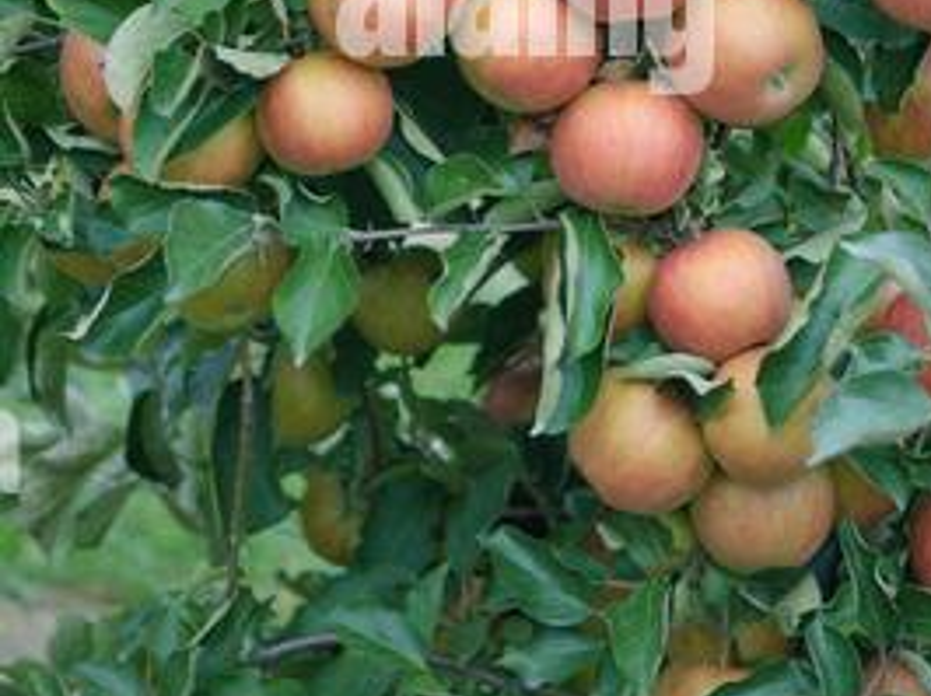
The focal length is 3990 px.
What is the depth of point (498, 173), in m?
1.755
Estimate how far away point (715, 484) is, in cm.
178.5
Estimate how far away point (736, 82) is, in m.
1.719
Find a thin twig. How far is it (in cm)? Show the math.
Pixel: (243, 470)
Edge pixels: (232, 596), (250, 341)
Apparent size = √((250 - 232)² + (596 - 341)²) = 256 px
True size ≈ 12.7 cm
Distance from the camera = focal length × true size / apparent size = 3990 × 12.7 / 256 = 197.9 cm
